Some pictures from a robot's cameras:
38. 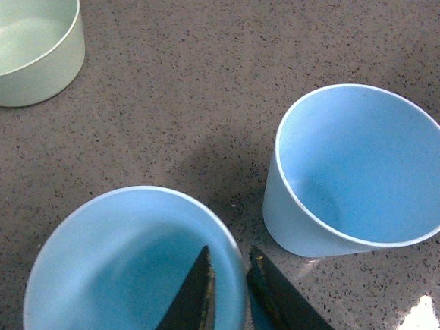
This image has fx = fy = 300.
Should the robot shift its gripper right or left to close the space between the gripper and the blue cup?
left
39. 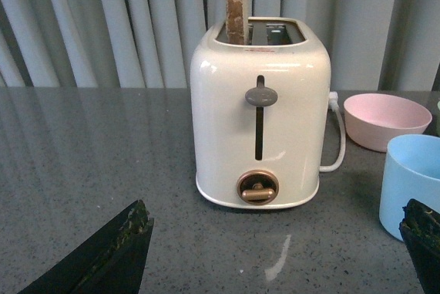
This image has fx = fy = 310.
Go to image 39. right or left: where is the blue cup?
right
